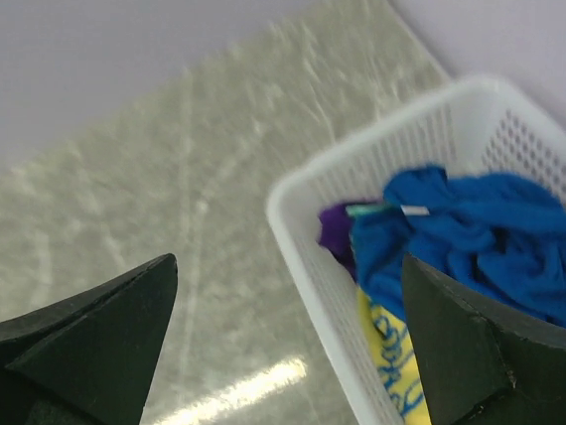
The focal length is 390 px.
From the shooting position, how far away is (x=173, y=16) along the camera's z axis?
600 mm

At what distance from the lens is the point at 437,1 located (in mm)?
481

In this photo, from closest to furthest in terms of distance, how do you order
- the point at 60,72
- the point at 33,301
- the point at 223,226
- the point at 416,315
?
the point at 416,315 < the point at 223,226 < the point at 33,301 < the point at 60,72

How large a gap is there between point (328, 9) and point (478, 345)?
2.142 ft

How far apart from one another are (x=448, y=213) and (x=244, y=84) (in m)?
0.401

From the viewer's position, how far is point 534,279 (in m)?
0.283

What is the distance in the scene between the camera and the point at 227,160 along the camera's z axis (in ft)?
1.860

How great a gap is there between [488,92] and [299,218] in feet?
0.715

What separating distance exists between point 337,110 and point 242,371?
35.8cm

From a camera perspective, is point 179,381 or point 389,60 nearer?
point 179,381

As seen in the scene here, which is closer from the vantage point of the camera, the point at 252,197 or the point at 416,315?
the point at 416,315

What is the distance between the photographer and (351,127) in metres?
0.522

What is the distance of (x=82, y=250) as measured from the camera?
23.12 inches

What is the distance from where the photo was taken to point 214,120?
607 mm

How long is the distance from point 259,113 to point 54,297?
1.309ft

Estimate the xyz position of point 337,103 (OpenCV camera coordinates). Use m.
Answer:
(0.076, -0.152, 0.546)

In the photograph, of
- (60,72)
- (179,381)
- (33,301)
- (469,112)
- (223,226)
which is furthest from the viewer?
(60,72)

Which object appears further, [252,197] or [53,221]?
[53,221]

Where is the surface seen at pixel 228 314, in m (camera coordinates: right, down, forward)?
(-0.065, 0.122, 0.470)

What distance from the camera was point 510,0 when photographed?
1.134ft

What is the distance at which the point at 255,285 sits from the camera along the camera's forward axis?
474 mm

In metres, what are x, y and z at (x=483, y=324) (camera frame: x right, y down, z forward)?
(0.043, 0.024, 0.081)

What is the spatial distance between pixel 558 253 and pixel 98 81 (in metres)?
0.674
